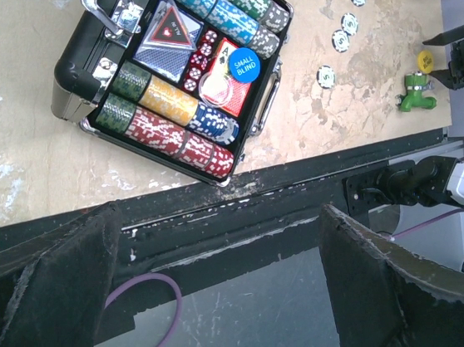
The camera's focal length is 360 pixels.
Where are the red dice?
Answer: The red dice are in the open case, between the two decks of cards.
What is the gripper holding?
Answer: The gripper isn't holding anything.
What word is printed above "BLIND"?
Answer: Small
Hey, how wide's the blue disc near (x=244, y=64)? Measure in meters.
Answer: 0.048
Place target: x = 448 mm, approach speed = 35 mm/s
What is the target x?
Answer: 448 mm
